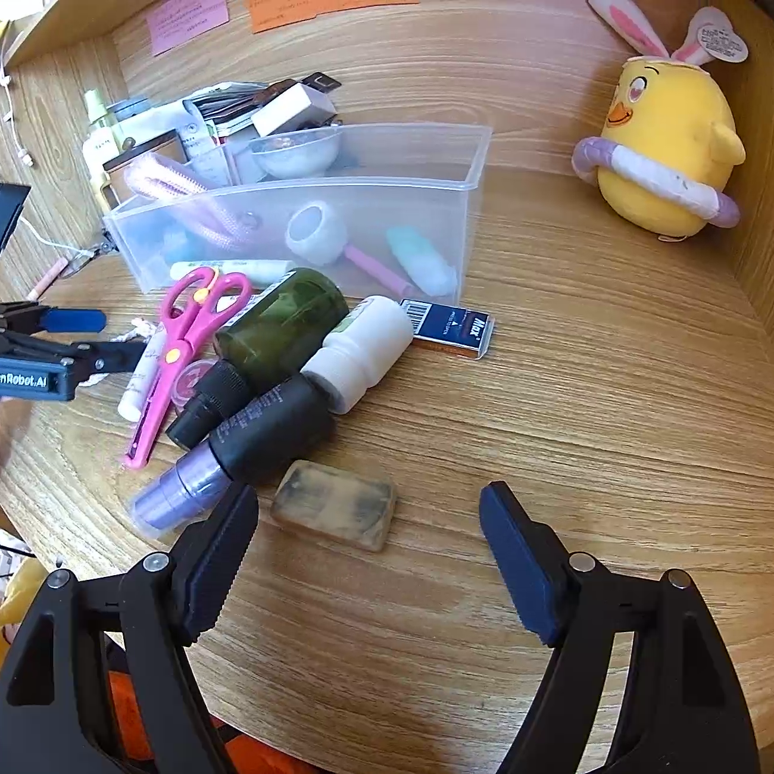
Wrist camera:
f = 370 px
Would it be false to say the worn brown eraser is to the right of the scissors from the camera's view?
(A) yes
(B) no
B
Which piece, left or right, would the scissors land in if the picture were sliced top to bottom at a point between the worn brown eraser and the scissors?
(A) left
(B) right
A
Looking at a see-through print of this image from the printed side, is the white bottle @ [368, 352] to the right or left of the purple-capped black bottle @ [231, 459]?
(A) right
(B) left
A
Is it true that the purple-capped black bottle @ [231, 459] is anywhere but the right half of the image?
(A) no
(B) yes
B
